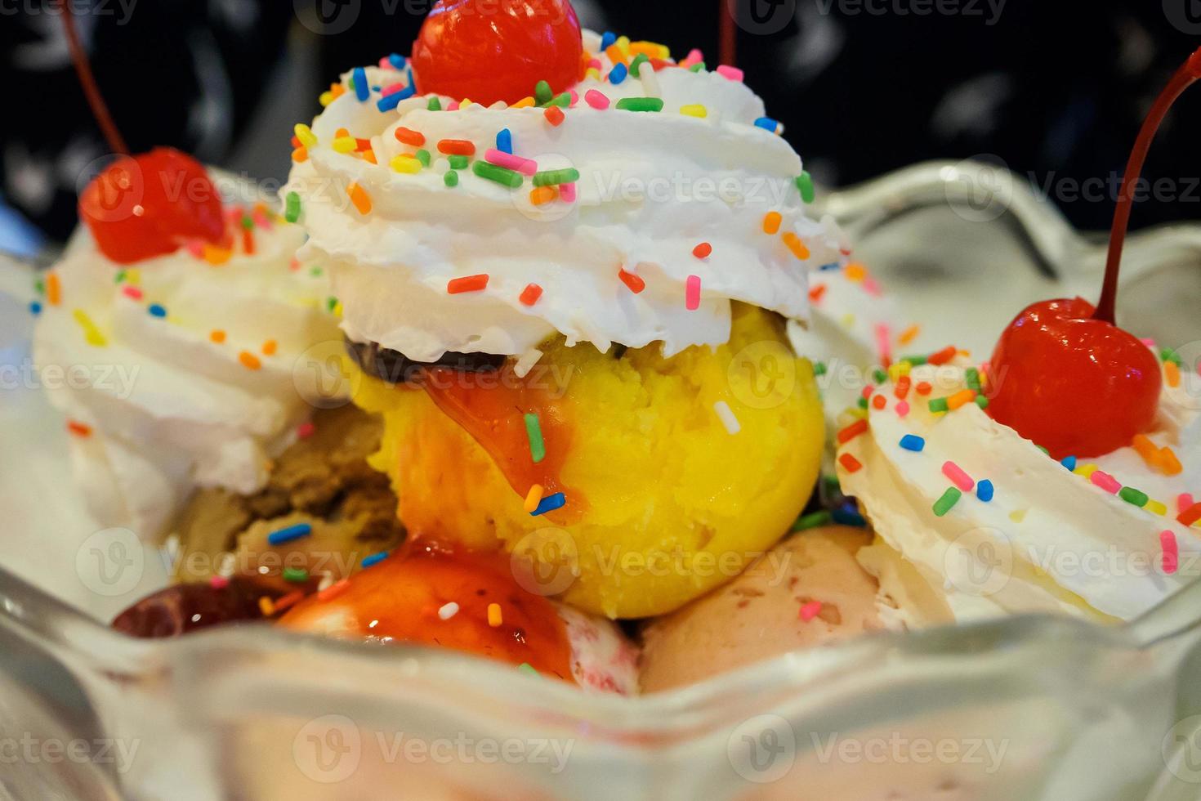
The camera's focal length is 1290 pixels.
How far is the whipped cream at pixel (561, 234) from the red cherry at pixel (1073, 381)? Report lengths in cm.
6.2 centimeters or so.
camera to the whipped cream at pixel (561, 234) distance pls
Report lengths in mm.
Around 149 millimeters.
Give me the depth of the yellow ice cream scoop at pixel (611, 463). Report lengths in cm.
Around 15.8 centimeters.
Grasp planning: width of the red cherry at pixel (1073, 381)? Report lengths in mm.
Looks like 20 millimeters.
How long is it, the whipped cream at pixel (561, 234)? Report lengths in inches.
Roughly 2.4 inches.
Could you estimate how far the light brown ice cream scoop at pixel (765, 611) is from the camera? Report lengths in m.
0.161 meters or so.
